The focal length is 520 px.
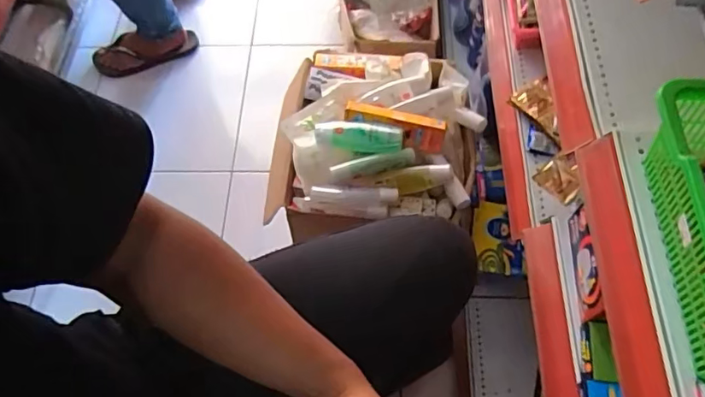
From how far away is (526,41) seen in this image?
83.9 cm

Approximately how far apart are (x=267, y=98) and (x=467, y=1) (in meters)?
0.679

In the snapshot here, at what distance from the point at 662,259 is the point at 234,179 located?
3.306 feet

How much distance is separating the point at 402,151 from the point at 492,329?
1.334 ft

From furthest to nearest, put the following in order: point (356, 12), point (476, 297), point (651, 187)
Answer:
point (356, 12) > point (476, 297) > point (651, 187)

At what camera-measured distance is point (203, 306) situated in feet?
1.482

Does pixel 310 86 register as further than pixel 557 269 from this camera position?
Yes

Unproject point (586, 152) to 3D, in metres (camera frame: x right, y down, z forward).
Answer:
(0.227, -0.044, 0.503)

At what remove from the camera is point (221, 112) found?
164.6cm

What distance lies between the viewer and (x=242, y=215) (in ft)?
4.270

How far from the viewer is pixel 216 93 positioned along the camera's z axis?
1587mm

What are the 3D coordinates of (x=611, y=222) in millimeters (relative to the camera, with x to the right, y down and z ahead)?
(248, 23, 496)

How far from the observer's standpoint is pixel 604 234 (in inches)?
19.91

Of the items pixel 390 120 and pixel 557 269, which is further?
pixel 390 120

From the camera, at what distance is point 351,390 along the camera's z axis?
47.6cm

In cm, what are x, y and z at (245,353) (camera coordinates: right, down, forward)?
(-9.6, 13.9, 46.8)

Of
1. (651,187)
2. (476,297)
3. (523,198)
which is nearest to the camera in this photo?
(651,187)

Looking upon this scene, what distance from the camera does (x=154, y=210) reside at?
17.29 inches

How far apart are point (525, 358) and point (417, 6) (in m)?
0.906

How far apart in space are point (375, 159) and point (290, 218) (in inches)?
6.71

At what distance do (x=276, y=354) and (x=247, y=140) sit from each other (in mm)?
1325

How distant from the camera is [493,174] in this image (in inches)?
41.29

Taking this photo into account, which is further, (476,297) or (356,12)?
(356,12)
